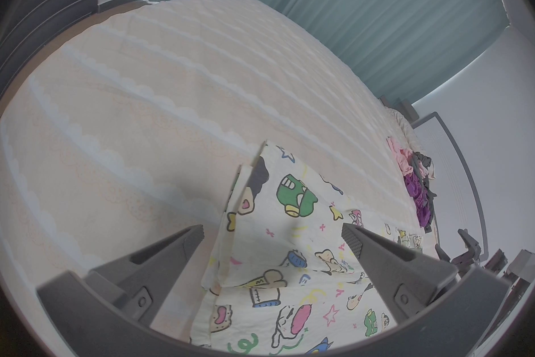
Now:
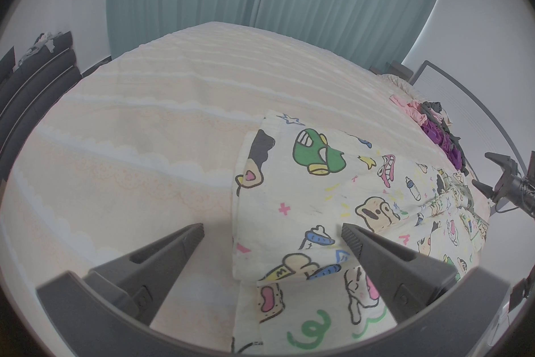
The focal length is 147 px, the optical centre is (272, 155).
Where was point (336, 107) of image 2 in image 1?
[331, 145]
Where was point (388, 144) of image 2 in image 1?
[364, 195]
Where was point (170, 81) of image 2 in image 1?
[174, 69]
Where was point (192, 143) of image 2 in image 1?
[179, 165]
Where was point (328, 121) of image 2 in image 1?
[317, 163]
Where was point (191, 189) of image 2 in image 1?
[172, 217]
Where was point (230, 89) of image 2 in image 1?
[234, 100]
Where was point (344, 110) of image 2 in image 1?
[337, 150]
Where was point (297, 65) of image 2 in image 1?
[312, 81]
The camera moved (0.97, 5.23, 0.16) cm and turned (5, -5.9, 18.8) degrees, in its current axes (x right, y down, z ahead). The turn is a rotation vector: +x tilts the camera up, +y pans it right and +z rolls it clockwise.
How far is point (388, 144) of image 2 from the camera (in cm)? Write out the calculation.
Match in image 1: (364, 195)
Lens distortion: too large to triangulate
Estimated depth ≈ 22.3 cm
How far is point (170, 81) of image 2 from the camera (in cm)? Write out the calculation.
Match in image 1: (174, 69)
Lens distortion: too large to triangulate
Estimated depth ≈ 17.0 cm
